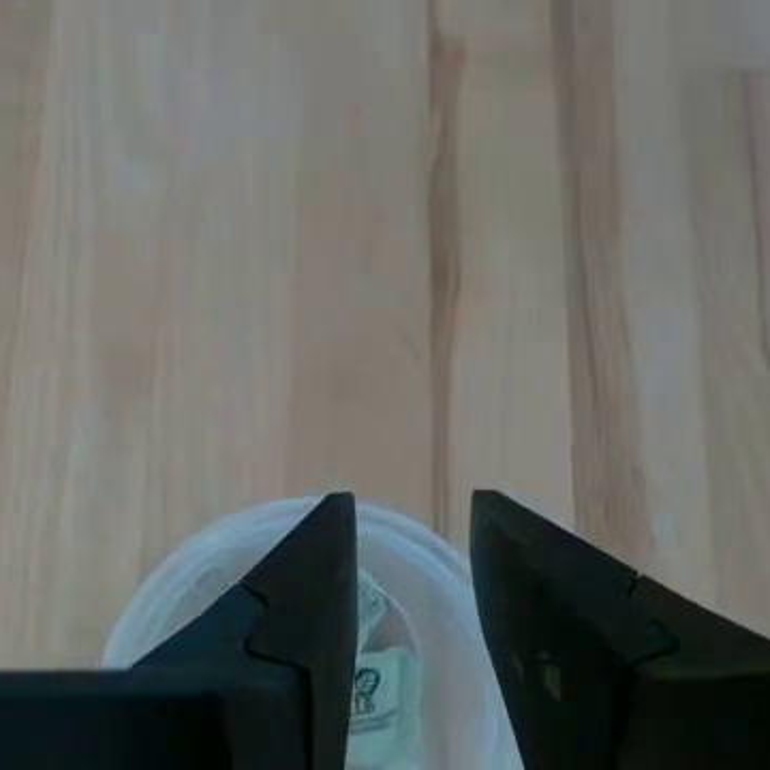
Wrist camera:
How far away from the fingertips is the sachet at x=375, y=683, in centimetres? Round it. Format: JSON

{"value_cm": 12}

